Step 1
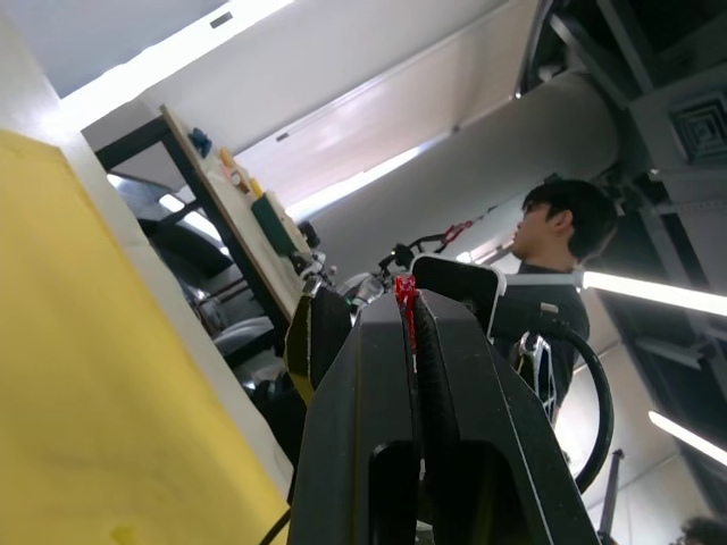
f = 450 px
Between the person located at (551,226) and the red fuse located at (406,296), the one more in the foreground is the red fuse.
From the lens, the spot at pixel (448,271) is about 8.6 in away.
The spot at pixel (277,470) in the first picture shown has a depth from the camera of 23.4 in.
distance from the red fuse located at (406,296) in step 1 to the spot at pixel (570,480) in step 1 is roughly 1.9 in
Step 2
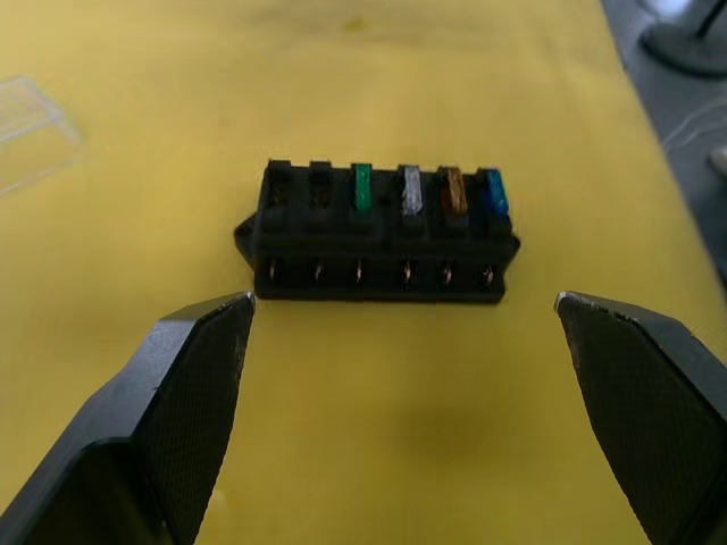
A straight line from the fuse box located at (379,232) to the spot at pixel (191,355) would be 3.8 in long.
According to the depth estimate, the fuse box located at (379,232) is 6.2 in from the camera.
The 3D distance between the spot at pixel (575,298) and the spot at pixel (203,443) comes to 3.2 in.
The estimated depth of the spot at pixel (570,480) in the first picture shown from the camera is 2.2 in.
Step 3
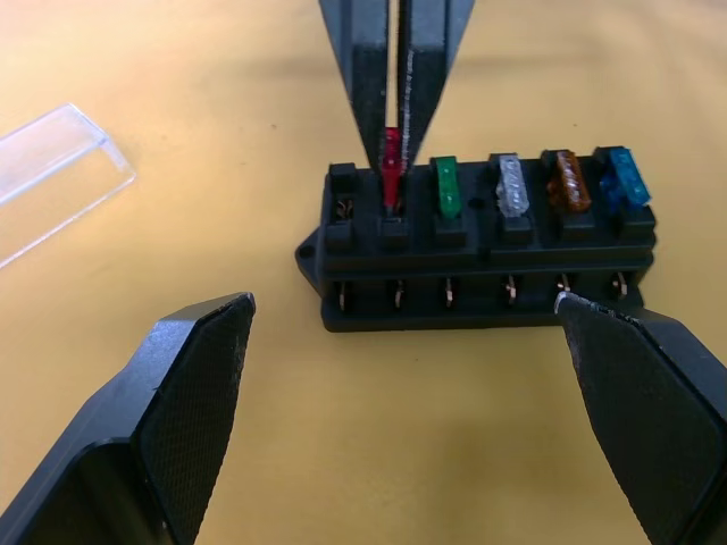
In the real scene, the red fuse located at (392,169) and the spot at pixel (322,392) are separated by 2.7 in, point to point.
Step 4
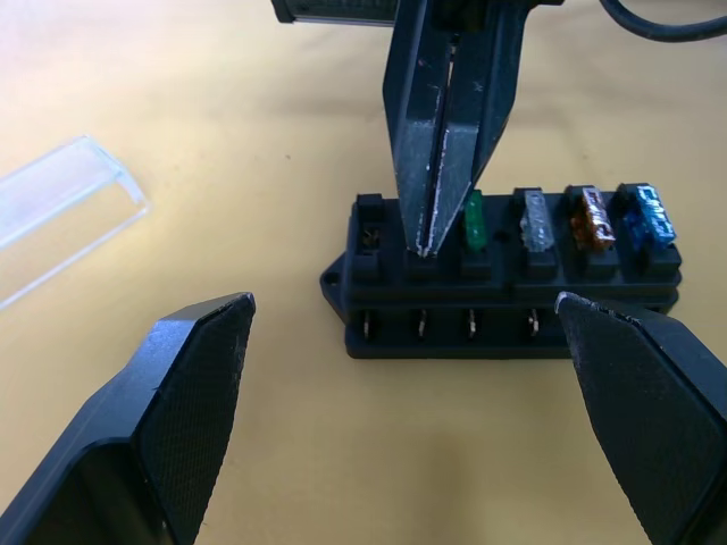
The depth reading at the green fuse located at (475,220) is 4.8 in.
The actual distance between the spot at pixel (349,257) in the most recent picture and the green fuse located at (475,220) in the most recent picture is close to 1.4 in.
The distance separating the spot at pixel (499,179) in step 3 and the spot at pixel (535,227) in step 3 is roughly 0.7 in.
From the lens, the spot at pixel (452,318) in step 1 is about 3.1 in away.
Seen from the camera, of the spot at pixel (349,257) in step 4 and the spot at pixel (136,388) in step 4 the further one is the spot at pixel (349,257) in step 4.
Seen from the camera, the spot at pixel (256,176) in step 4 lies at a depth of 7.7 in.
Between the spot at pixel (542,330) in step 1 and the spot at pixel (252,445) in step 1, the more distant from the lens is the spot at pixel (252,445) in step 1.
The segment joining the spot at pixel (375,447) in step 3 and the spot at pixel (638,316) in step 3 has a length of 3.1 in.
